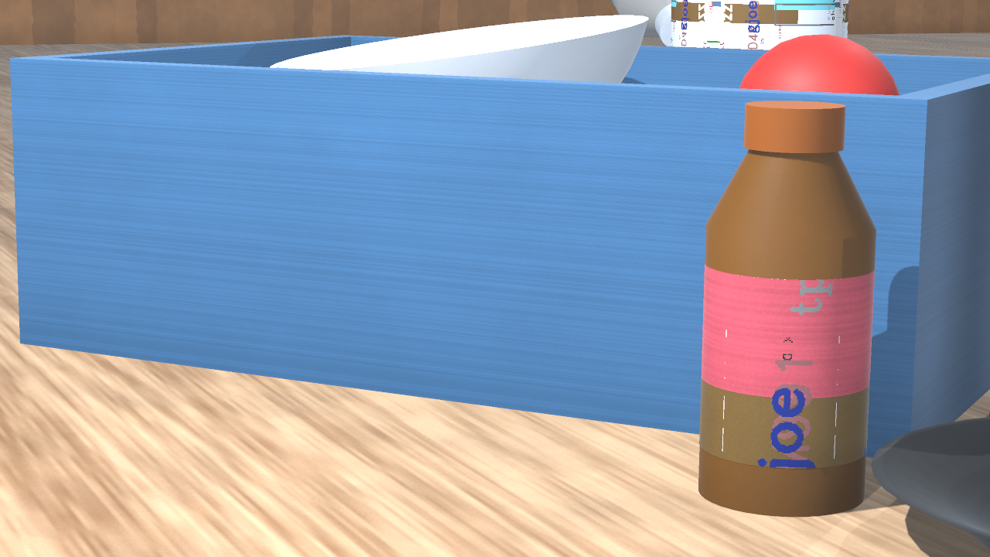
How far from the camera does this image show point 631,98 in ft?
2.107

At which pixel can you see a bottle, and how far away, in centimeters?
[787, 322], 54.6 centimeters

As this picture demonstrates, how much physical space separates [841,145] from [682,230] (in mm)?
97

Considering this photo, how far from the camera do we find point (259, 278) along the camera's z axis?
0.725 metres

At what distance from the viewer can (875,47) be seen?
3.292 m

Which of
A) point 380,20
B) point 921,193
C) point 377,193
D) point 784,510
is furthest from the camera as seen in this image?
point 380,20

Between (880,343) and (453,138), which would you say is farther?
(453,138)

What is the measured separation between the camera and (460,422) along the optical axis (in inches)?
26.13

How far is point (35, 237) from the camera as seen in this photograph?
0.774 metres

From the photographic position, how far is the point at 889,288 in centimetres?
61.1

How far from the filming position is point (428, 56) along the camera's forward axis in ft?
2.926

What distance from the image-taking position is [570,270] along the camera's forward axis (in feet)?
2.175

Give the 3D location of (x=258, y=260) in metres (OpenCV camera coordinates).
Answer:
(-0.092, -0.007, 0.724)

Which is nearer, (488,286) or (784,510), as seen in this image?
(784,510)

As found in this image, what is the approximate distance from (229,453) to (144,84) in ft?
0.610

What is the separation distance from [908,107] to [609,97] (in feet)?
0.344

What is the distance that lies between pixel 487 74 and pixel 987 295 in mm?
212

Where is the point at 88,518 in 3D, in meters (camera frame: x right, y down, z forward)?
(-0.120, 0.071, 0.548)
